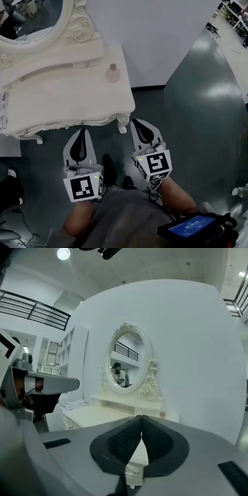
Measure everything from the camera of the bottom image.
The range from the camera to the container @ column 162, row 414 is thirty-two centimetres.
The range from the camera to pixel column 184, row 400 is forty-five centimetres.
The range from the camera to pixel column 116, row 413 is sixty centimetres.
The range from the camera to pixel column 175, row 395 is forty-nine centimetres.
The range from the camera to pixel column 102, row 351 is one hundred four centimetres.
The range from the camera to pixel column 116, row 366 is eighty-nine centimetres.
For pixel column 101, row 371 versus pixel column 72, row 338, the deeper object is pixel column 72, row 338.
